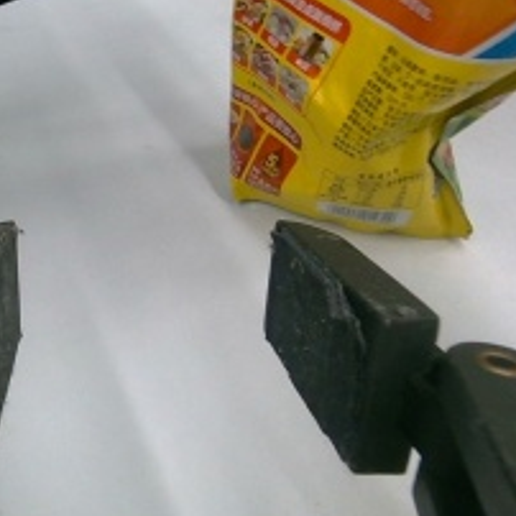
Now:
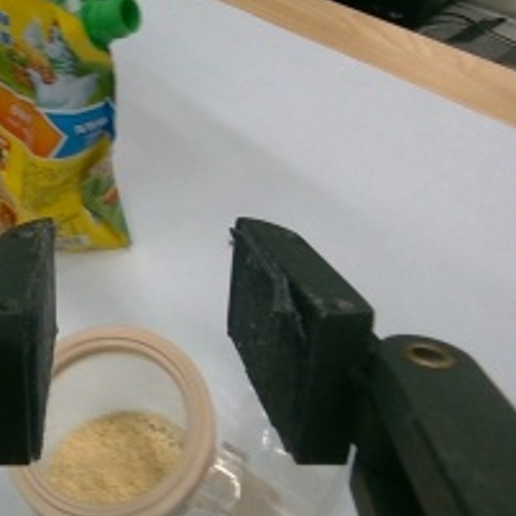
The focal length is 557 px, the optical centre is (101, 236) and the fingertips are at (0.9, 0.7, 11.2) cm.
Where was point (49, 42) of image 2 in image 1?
out of view
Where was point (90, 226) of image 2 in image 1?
[425, 196]
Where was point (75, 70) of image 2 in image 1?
out of view
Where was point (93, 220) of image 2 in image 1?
[432, 188]
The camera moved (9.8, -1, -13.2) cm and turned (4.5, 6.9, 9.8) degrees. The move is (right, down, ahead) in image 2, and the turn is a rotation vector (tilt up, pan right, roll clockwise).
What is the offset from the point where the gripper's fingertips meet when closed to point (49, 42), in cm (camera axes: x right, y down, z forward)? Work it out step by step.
Match in image 1: out of view, so can't triangulate
Depth ≈ 25.7 cm
Right of the camera = (x − centre x) × depth ÷ focal length = (49 − 101) × 25.7 ÷ 557 = -2.4 cm
Down from the camera = (y − centre y) × depth ÷ focal length = (42 − 236) × 25.7 ÷ 557 = -9.0 cm
Offset = (right, down, depth) − fingertips = (-2.4, -9.0, 25.7) − (0.9, 0.7, 11.2) = (-3.3, -9.7, 14.5) cm
Between the fingers? no
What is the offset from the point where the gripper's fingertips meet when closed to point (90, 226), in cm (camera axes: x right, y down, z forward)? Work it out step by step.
Match in image 1: (425, 196)
Lens distortion: small
Corrected for the turn = (425, 196) rotated by (-4.5, -6.9, -9.8) degrees = (332, 195)
Disparity in x = 332 − 90 = 242 px
Pixels from centre = 332 − 101 = 231 px
Depth = (focal length × move right − pixels from centre × move ahead) ÷ disparity = (557 × 9.8 − 231 × (-13.2)) ÷ 242 = (5458.6 − (-3049.2)) ÷ 242 = 8507.8 ÷ 242 = 35.2 cm
Right of the camera = (x − centre x) × depth ÷ focal length = (90 − 101) × 35.2 ÷ 557 = -0.7 cm
Down from the camera = (y − centre y) × depth ÷ focal length = (226 − 236) × 35.2 ÷ 557 = -0.6 cm
Offset = (right, down, depth) − fingertips = (-0.7, -0.6, 35.2) − (0.9, 0.7, 11.2) = (-1.6, -1.3, 24.0) cm
Between the fingers? no
